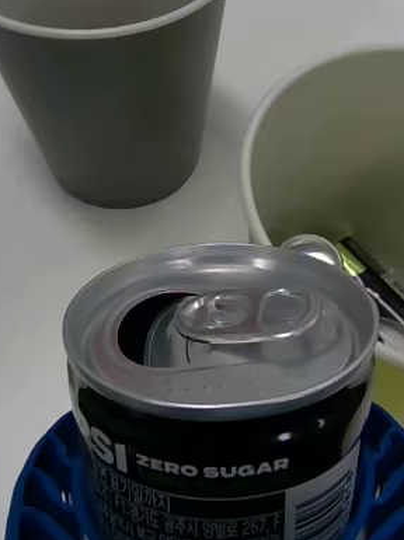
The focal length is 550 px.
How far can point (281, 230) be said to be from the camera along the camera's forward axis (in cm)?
44.2

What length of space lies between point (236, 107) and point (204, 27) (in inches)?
9.23

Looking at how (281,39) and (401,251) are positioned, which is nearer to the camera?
(401,251)

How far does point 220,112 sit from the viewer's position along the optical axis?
0.591m

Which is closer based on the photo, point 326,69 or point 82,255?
point 326,69

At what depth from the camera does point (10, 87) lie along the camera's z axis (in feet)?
1.360

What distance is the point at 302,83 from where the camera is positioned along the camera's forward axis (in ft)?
1.028

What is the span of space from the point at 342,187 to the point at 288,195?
0.173 feet

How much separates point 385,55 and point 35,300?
13.41 inches

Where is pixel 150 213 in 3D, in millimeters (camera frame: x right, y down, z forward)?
(-49, -55, 529)

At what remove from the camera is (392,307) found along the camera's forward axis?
44.5 centimetres

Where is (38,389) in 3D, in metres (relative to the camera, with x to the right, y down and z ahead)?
(-0.129, 0.094, 0.450)

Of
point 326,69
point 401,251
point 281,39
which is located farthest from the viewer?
point 281,39

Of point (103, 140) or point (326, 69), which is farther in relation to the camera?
point (103, 140)

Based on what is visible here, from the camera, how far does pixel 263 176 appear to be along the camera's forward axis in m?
0.342

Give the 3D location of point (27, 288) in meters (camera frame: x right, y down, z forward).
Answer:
(-0.152, 0.015, 0.490)

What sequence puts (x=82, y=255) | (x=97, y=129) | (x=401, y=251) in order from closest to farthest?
(x=97, y=129) → (x=401, y=251) → (x=82, y=255)

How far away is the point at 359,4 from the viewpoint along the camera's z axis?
2.242ft

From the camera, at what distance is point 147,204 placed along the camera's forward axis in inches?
20.94

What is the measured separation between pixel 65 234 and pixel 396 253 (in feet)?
0.979

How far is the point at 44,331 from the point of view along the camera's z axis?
0.473 metres

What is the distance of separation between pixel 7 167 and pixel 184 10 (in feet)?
0.948

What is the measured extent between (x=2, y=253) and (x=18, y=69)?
192 millimetres
